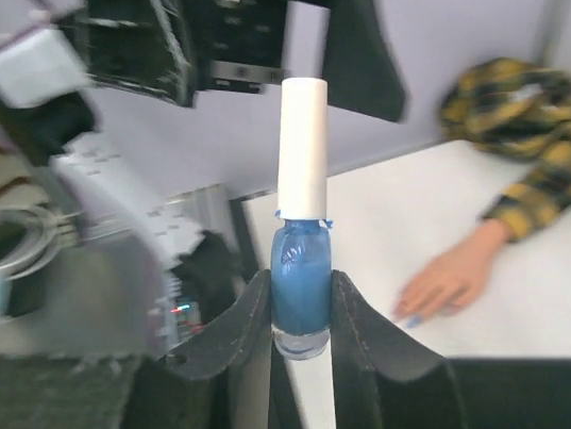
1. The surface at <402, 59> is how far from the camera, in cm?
approximately 81.1 centimeters
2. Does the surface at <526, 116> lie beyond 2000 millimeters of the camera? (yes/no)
no
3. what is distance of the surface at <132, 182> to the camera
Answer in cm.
approximately 53.4 centimeters
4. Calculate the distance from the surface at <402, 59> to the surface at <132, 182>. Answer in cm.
approximately 57.0 centimeters
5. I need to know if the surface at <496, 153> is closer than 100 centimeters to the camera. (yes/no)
yes
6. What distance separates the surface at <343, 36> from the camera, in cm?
approximately 21.8 centimeters
